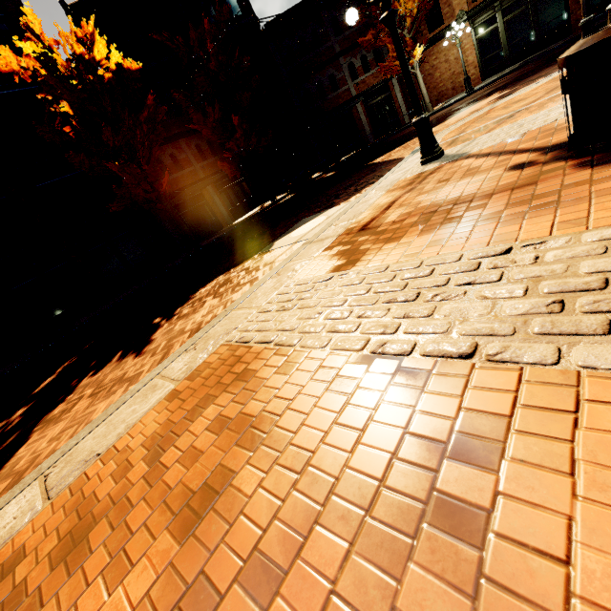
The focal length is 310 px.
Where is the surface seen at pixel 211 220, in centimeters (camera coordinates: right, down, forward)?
(-638, -579, 2072)

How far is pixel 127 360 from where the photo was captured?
5184mm

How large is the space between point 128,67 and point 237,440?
16423 mm

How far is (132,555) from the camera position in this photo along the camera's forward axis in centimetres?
157

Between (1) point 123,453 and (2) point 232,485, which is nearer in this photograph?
(2) point 232,485

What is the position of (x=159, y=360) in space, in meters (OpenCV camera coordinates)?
(-2.08, 0.78, 4.37)

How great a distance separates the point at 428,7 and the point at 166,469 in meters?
25.6

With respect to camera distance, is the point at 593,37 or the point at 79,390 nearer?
the point at 593,37

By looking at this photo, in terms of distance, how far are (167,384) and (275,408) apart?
5.46ft

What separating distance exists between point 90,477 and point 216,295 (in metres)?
4.00

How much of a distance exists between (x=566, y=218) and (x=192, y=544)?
3148 mm

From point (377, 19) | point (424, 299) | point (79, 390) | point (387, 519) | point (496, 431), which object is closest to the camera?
point (387, 519)

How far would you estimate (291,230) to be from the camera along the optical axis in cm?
812

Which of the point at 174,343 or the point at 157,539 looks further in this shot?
the point at 174,343

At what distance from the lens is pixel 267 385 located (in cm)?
228

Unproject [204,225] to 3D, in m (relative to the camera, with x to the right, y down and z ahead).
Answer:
(-6.99, -5.53, 21.20)

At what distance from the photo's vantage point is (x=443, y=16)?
63.8ft

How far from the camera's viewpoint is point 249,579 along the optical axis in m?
1.21

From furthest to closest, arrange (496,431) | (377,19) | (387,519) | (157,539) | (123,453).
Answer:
(377,19)
(123,453)
(157,539)
(496,431)
(387,519)

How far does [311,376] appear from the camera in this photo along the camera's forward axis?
6.97 feet

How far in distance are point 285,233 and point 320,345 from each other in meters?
6.26

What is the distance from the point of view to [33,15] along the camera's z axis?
10.5m

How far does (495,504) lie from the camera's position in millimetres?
1039
